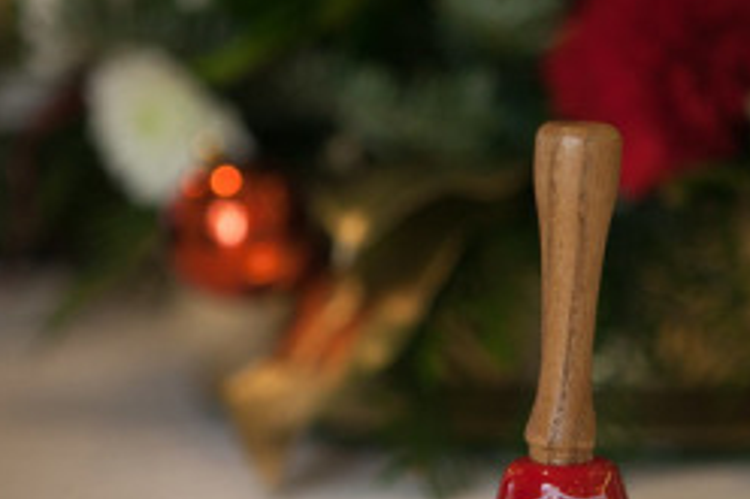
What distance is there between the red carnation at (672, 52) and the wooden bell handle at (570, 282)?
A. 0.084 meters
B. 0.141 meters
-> B.
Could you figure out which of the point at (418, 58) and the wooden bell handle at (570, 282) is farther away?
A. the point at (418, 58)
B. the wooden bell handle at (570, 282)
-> A.
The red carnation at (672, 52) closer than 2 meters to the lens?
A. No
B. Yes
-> B.
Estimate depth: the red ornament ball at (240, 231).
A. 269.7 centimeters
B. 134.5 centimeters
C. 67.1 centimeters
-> C.
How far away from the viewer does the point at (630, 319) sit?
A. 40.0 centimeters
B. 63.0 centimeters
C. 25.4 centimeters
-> B.
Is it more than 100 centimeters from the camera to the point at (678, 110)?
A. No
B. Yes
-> A.
